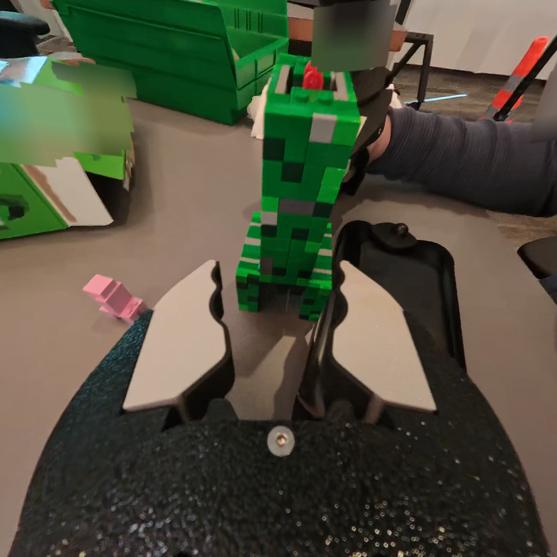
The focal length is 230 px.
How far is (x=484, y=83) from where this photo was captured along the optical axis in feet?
9.93

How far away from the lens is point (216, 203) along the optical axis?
0.27m

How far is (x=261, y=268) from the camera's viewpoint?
0.14 metres

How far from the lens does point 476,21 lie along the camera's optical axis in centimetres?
272.3

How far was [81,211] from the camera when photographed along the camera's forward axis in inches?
8.22

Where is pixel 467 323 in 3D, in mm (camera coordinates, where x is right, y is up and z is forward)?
(164, -39, 202)

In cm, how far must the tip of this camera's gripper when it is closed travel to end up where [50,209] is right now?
21.4

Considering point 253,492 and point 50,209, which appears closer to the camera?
point 253,492

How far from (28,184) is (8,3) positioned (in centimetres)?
122.8

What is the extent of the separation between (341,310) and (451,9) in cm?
445.4

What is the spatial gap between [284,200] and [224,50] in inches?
12.89

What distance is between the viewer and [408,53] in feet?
7.21

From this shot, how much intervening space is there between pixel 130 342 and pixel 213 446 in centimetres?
4.7

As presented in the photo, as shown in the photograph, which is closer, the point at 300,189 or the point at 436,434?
the point at 436,434

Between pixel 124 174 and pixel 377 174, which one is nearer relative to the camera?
pixel 124 174

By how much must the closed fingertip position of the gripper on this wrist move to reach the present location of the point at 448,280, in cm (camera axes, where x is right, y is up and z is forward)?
(15.6, -1.1, 7.2)

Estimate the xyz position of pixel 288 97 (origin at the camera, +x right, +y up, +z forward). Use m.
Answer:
(0.003, 0.060, 0.077)

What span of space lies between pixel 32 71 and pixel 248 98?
25.0 cm

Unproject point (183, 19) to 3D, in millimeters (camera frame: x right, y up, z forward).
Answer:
(-115, 315, 284)

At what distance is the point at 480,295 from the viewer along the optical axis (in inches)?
8.72

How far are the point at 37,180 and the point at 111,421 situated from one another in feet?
0.74

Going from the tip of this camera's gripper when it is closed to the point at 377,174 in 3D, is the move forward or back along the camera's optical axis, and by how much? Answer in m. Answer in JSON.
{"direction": "forward", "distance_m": 0.156}

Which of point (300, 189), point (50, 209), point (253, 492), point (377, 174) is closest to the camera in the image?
point (253, 492)

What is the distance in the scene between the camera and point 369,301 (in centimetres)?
9.5

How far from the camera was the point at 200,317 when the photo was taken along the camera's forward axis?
0.285ft

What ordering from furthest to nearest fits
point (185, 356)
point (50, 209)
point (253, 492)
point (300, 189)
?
point (50, 209)
point (300, 189)
point (185, 356)
point (253, 492)

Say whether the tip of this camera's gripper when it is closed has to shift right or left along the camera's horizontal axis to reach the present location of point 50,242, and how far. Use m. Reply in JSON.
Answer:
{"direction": "left", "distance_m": 0.211}
